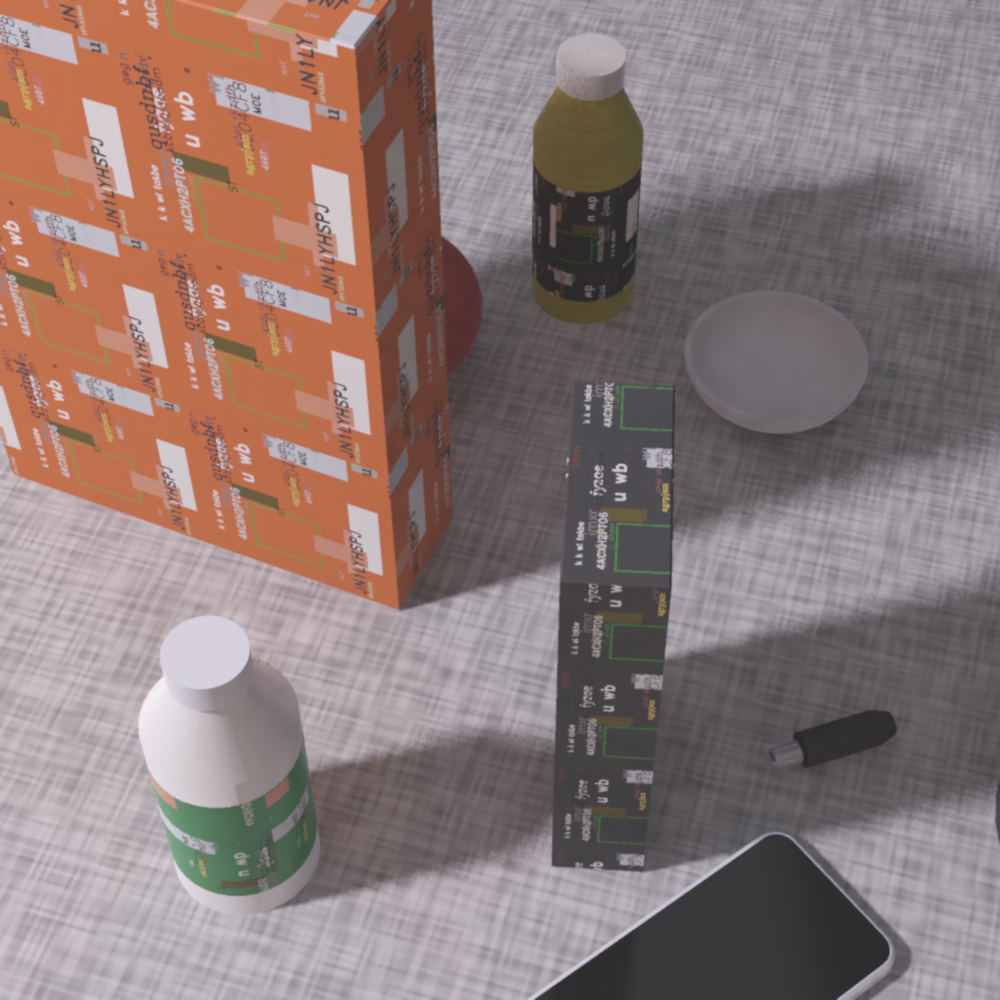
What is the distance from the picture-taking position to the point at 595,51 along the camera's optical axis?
837 mm

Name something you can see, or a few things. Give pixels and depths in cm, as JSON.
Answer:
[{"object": "bottle", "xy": [586, 186], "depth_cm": 86.0}, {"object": "box", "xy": [612, 621], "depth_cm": 61.4}]

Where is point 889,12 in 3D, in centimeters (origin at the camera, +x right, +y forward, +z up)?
(21.9, 108.2, 27.4)

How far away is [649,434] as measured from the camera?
638 mm

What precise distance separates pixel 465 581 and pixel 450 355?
0.351 ft

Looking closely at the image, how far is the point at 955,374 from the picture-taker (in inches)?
35.61

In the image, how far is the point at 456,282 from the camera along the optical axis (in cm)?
85.9

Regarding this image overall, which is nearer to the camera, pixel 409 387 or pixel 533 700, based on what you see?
pixel 409 387

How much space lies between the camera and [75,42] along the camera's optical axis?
64.3 centimetres

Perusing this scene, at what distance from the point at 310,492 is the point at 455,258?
148 millimetres

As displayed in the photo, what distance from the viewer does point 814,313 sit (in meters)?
0.902

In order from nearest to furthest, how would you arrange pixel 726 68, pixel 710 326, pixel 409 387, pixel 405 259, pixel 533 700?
pixel 405 259
pixel 409 387
pixel 533 700
pixel 710 326
pixel 726 68

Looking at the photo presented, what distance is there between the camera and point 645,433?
0.639m

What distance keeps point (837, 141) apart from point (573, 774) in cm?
45.9

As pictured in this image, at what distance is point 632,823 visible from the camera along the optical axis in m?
0.710

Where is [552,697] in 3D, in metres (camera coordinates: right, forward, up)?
(0.022, 0.790, -0.081)
